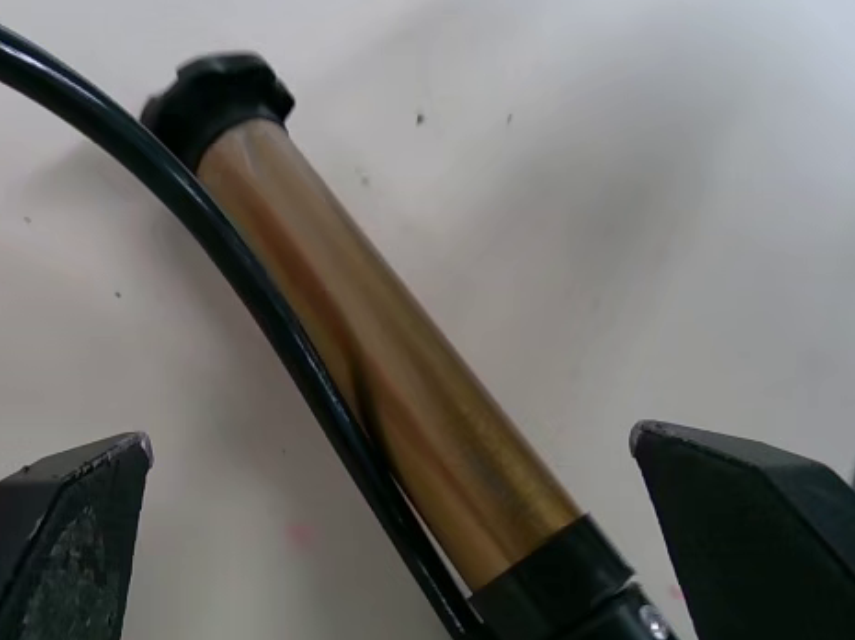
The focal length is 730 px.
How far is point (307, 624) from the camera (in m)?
0.151
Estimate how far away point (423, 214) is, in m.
0.227
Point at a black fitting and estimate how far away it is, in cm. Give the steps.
Position in the image: (221, 92)
Endpoints: (191, 60), (227, 129)
Span in the image = sqrt((227 - 191)**2 + (129 - 60)**2) = 78 px
Actual span ~ 1.9 cm
Distance = focal length * actual span / span in the image = 730 * 1.9 / 78 = 17.8 cm
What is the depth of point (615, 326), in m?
0.222
